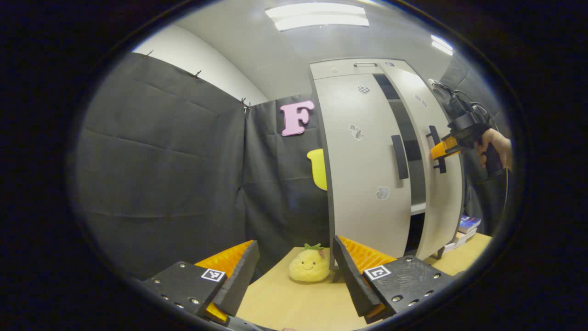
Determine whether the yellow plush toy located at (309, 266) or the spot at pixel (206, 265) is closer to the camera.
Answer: spot at pixel (206, 265)
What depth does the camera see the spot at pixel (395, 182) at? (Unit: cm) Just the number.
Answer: 37.0
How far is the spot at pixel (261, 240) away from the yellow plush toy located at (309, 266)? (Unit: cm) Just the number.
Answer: 67.2
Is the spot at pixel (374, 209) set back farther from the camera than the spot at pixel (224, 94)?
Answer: no
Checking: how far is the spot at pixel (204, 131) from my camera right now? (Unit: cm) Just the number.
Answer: 83.8
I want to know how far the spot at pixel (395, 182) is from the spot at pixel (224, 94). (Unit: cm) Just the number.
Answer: 138.9
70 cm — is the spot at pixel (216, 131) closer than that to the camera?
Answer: no
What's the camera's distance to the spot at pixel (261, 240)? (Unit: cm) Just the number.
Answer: 101.4
